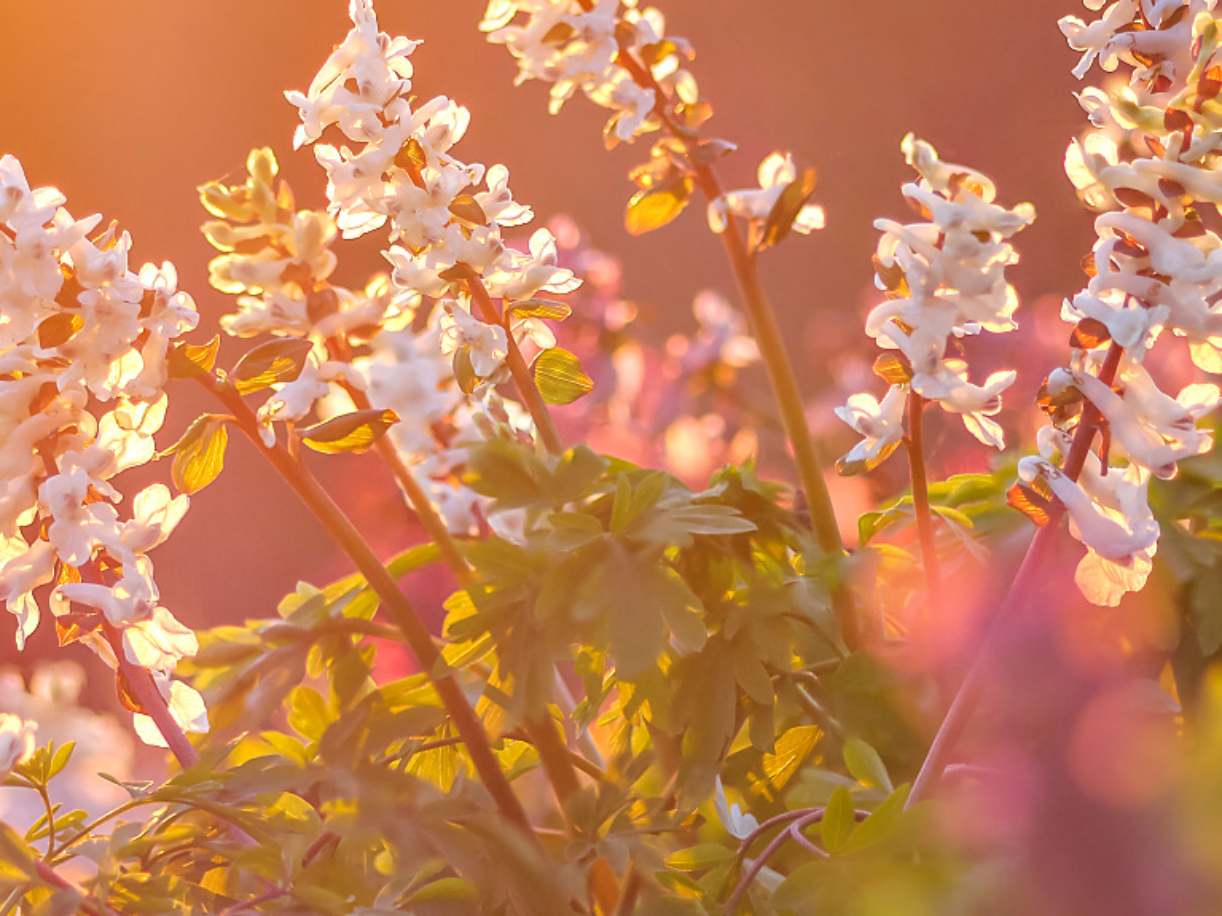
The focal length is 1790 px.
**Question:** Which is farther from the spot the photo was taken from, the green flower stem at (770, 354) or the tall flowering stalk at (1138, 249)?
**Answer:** the green flower stem

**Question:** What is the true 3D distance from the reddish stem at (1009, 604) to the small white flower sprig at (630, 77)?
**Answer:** around 4 inches

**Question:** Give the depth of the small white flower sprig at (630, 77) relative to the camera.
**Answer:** around 12 inches

